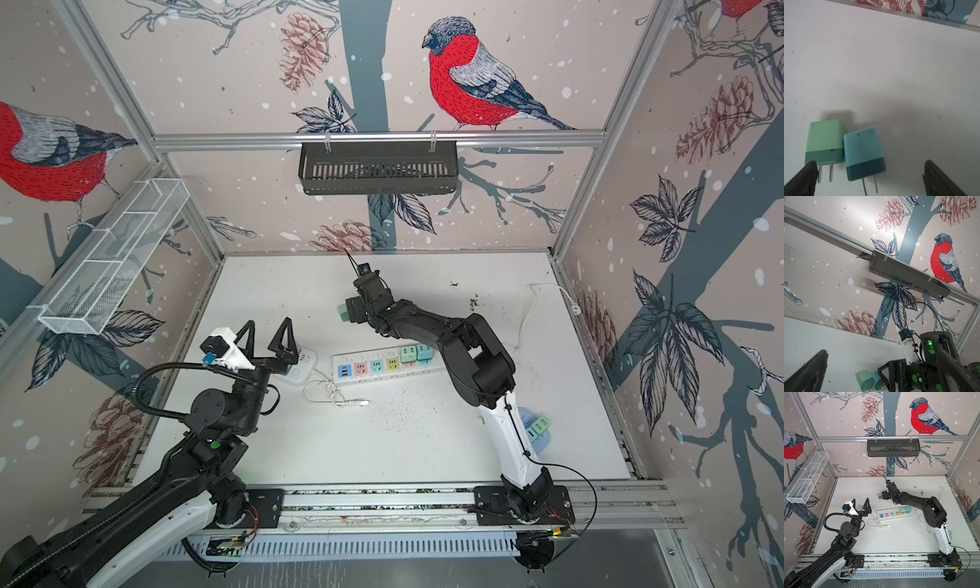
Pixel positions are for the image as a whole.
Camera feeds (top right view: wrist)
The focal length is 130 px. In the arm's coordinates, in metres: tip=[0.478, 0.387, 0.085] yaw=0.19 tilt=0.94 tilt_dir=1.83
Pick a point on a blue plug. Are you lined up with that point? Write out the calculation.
Blue plug: pixel (862, 149)
Where the gripper would land, going straight down: (873, 165)
Gap right in the picture ≈ -0.011 m
Gap up in the picture ≈ 0.014 m
Picture right, in the arm's axes = (cos(yaw), sin(yaw)) = (cos(0.19), sin(0.19)) = (0.982, 0.189)
Picture up, in the arm's axes = (-sin(yaw), cos(yaw)) = (-0.189, 0.982)
Move = gap right * picture right + gap up * picture up = -0.011 * (0.982, 0.189) + 0.014 * (-0.189, 0.982) = (-0.013, 0.012) m
New position = tip + move = (0.478, 0.387) + (-0.013, 0.012) = (0.465, 0.399) m
Distance to move = sqrt((-0.013)^2 + 0.012^2) = 0.018 m
Lined up (within 0.02 m)? 0.018 < 0.02, so yes
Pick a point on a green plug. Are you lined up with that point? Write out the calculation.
Green plug: pixel (825, 139)
Where the gripper would land, going straight down: (873, 165)
Gap right in the picture ≈ -0.054 m
Gap up in the picture ≈ 0.025 m
Picture right, in the arm's axes = (cos(yaw), sin(yaw)) = (cos(0.19), sin(0.19)) = (0.982, 0.189)
Picture up, in the arm's axes = (-sin(yaw), cos(yaw)) = (-0.189, 0.982)
Move = gap right * picture right + gap up * picture up = -0.054 * (0.982, 0.189) + 0.025 * (-0.189, 0.982) = (-0.058, 0.014) m
New position = tip + move = (0.478, 0.387) + (-0.058, 0.014) = (0.420, 0.401) m
Distance to move = sqrt((-0.058)^2 + 0.014^2) = 0.060 m
Lined up (within 0.02 m)? 0.060 >= 0.02, so no
